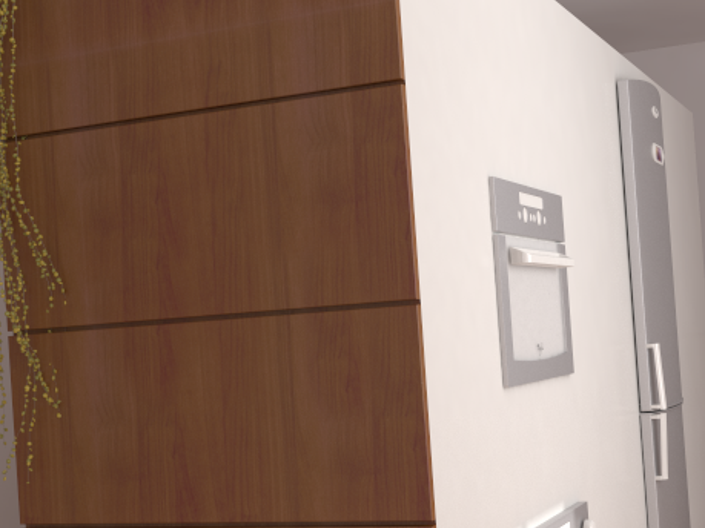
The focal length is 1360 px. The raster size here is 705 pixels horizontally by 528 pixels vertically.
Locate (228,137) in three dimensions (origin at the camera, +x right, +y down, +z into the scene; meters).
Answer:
(-0.24, -0.24, 2.61)

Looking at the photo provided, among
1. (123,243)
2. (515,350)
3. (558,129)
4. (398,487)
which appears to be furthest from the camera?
(558,129)

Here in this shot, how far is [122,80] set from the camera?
2.70 m

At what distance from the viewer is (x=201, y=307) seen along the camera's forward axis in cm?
262

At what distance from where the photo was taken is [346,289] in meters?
2.51

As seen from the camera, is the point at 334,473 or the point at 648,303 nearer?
the point at 334,473

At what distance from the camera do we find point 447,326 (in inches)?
103

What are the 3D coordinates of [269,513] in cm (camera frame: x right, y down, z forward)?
(-16, 47, 256)

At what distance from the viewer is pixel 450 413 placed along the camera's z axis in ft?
8.47

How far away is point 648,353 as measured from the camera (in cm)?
430

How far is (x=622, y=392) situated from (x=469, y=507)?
5.13ft

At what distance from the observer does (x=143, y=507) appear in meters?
2.66

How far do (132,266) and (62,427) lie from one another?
366 mm

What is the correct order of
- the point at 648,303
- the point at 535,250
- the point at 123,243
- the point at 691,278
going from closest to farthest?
the point at 123,243 < the point at 535,250 < the point at 648,303 < the point at 691,278

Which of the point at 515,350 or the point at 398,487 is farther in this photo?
the point at 515,350

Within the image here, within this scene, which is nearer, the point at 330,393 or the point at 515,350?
the point at 330,393

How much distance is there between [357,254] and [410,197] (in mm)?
144

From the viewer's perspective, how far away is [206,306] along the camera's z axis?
8.60 feet

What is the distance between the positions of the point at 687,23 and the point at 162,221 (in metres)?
4.39

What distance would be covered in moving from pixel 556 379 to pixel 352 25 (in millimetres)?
1217

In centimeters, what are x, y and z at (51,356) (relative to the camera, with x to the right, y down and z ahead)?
(-61, 19, 275)

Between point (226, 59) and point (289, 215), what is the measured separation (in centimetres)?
33

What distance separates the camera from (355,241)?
8.22 feet
